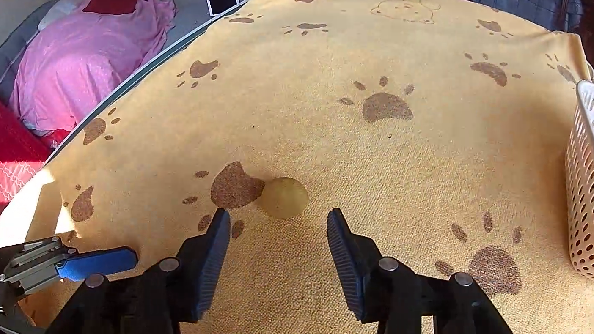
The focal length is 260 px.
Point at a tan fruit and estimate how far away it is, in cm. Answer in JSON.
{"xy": [284, 197], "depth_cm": 15.9}
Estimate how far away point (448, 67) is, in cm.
22.2
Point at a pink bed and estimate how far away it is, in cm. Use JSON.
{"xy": [85, 50], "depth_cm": 94.7}
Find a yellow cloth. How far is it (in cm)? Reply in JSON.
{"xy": [364, 50], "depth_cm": 26.5}
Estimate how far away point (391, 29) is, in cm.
29.2
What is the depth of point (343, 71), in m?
0.25
